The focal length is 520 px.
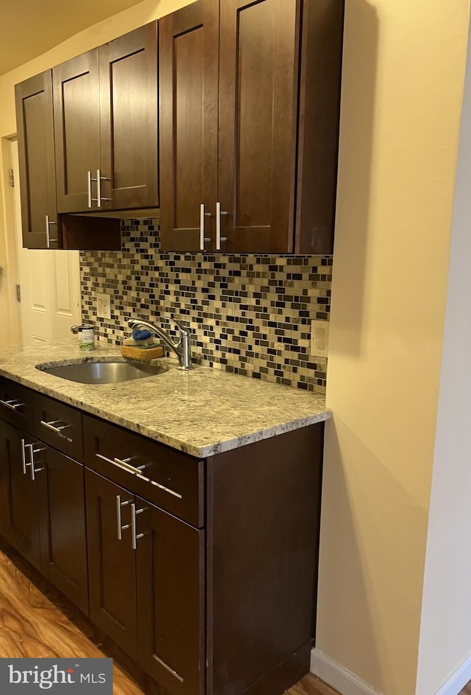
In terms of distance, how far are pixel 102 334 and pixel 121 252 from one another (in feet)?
1.55

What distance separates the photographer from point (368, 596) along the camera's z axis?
1.57 m

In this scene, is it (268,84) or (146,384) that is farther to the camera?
(146,384)

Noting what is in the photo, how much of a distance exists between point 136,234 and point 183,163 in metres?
0.89

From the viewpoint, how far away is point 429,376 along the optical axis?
1.36 metres

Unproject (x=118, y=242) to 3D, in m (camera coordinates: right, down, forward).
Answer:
(-0.58, -0.52, 2.61)

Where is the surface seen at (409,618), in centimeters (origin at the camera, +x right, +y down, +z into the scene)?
(49, 76, 147)

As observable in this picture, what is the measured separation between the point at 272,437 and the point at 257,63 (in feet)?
3.40

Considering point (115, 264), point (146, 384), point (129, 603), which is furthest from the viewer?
point (115, 264)

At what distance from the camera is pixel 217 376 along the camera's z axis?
2059mm

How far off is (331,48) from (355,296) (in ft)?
2.24

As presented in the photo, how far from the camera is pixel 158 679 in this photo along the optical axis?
1537 mm

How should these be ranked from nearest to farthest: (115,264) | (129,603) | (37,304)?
(129,603)
(115,264)
(37,304)

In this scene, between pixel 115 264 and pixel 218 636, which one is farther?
pixel 115 264

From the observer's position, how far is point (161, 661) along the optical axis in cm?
151

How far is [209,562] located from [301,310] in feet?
2.89

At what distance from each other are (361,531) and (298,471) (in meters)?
0.26

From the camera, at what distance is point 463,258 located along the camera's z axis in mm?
1350

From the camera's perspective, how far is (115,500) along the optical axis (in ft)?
5.24

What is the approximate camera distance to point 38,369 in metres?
2.17

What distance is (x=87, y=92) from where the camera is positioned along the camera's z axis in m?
2.05

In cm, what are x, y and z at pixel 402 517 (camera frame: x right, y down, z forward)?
(47, 47, 147)
